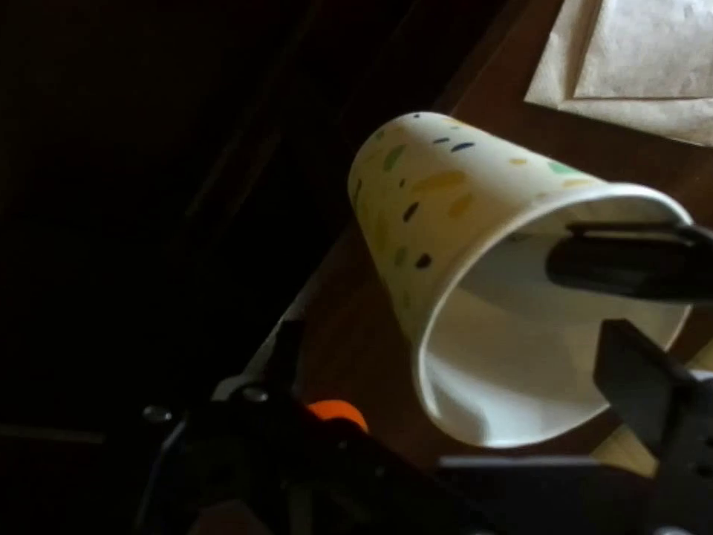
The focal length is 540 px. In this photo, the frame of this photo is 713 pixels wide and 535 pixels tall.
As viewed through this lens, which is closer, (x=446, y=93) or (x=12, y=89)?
(x=446, y=93)

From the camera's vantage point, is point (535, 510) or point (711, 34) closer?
point (535, 510)

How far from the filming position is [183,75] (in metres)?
0.42

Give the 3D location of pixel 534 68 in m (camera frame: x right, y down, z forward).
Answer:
(0.074, -0.083, 0.227)

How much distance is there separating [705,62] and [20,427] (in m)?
0.38

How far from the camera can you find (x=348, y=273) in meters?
0.25

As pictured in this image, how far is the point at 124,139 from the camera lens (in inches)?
17.14

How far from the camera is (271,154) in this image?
18.27 inches

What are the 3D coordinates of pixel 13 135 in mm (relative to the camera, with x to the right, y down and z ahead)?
(-259, -100, 412)

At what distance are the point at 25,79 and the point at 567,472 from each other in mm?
443

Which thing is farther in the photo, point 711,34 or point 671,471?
point 711,34

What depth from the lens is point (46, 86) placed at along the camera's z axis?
40.1 cm

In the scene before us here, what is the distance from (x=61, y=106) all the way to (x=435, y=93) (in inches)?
12.36

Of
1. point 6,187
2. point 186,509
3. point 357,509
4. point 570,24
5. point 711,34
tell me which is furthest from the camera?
point 6,187

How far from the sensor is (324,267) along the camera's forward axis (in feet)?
0.81

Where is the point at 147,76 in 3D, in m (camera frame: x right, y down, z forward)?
(-0.159, -0.145, 0.416)

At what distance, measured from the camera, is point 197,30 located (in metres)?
0.41

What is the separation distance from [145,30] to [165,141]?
84 millimetres

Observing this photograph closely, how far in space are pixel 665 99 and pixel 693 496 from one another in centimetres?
23.0

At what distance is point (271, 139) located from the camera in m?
0.46

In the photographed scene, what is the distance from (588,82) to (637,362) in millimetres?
143

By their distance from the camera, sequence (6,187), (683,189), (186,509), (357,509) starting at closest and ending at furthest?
(357,509) < (186,509) < (683,189) < (6,187)

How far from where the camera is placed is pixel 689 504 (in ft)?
0.25
